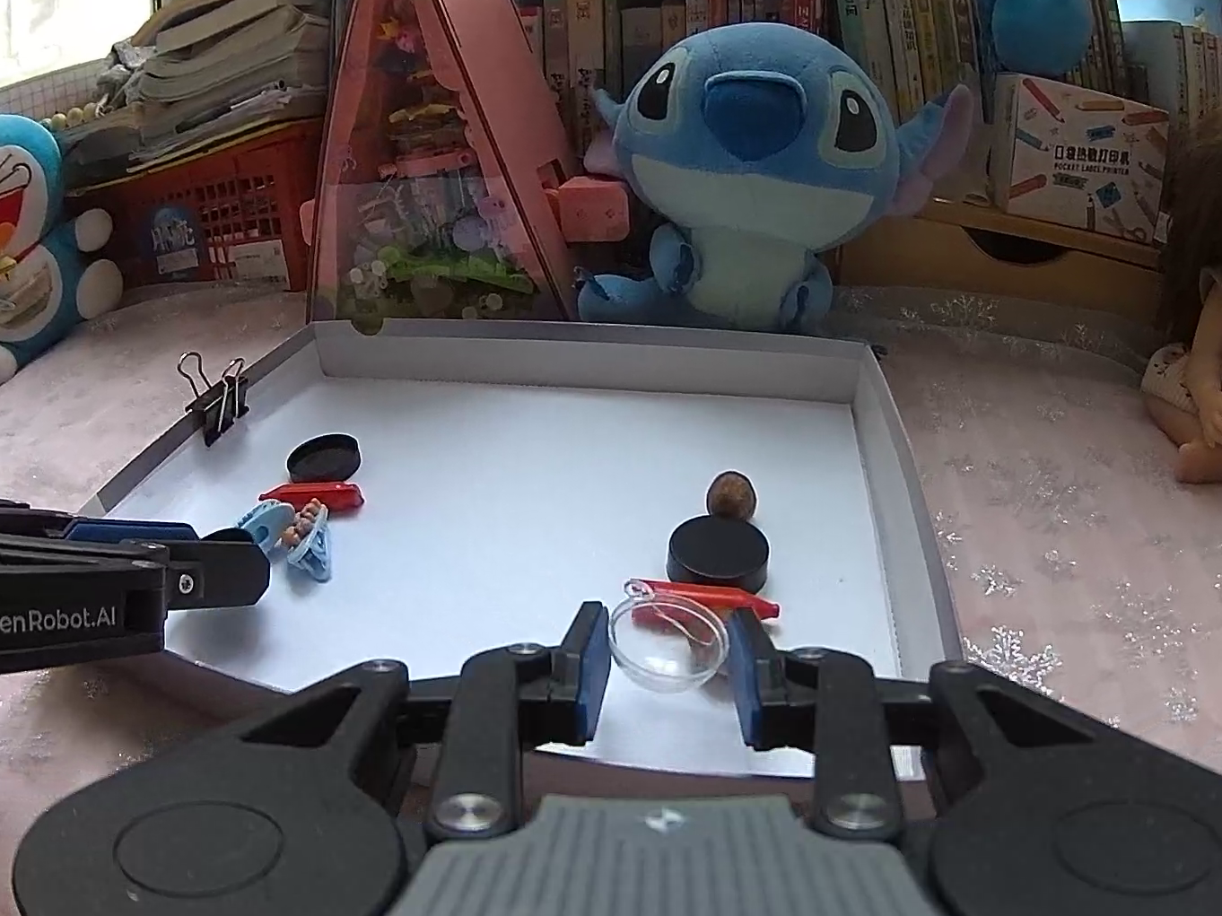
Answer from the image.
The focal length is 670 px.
If the photo is rotated 180 degrees, on which side of the Stitch plush at pixel (x=756, y=136) does the binder clip at pixel (x=218, y=404) appear, right or left? Answer: right
If a zoomed-in crop is centered on the binder clip at pixel (x=218, y=404) and I want it on the black puck at pixel (x=711, y=550) instead, which way do I slide the crop, right or left? Answer: right
If you swept your eyes down from the top edge of the picture, which of the black puck at pixel (x=711, y=550) or the Stitch plush at pixel (x=756, y=136) would you come to first? Answer: the Stitch plush
